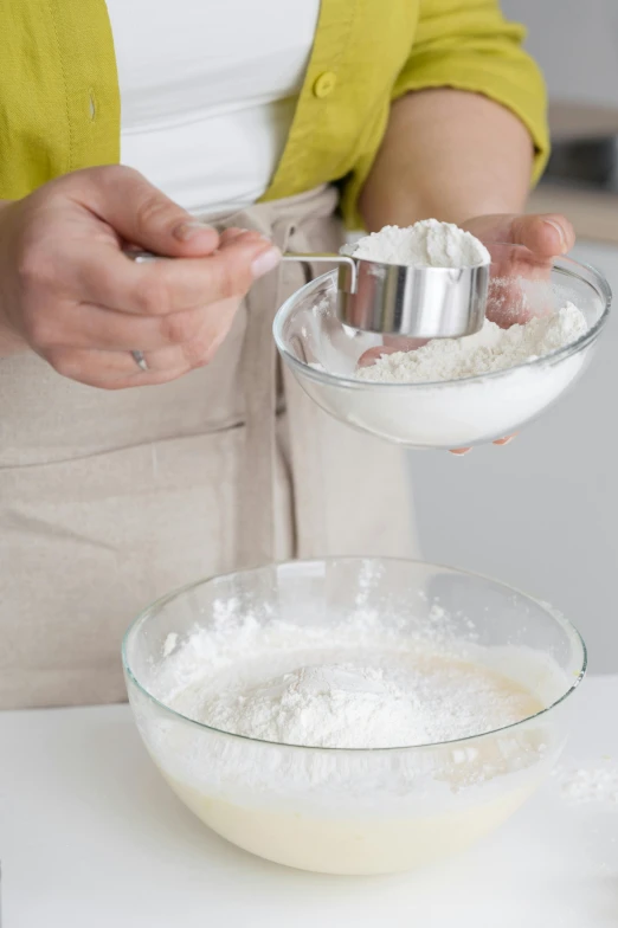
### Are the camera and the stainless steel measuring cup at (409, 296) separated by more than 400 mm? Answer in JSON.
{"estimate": true}

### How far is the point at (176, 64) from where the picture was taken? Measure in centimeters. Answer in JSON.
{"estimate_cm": 95.0}

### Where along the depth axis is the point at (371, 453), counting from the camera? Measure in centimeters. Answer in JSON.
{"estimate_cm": 114.2}

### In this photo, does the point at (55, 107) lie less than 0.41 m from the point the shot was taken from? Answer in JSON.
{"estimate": false}

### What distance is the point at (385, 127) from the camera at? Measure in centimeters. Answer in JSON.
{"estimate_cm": 112.0}

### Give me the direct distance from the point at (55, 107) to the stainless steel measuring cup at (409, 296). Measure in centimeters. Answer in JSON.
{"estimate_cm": 23.5}

